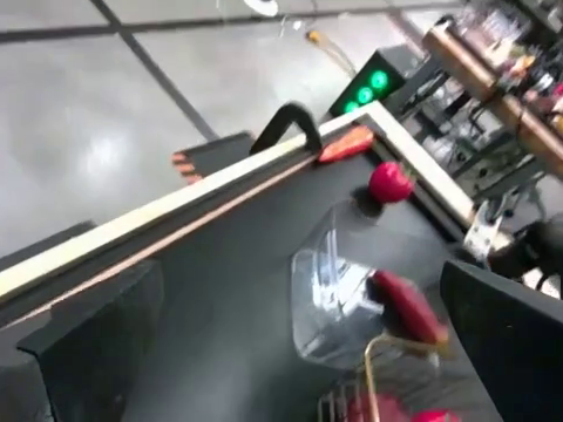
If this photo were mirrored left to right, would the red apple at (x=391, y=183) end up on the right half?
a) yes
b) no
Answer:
b
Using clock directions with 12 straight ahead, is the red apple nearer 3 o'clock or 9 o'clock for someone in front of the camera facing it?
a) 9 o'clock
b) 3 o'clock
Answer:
a
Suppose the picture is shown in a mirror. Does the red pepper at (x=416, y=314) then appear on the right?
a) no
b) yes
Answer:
a
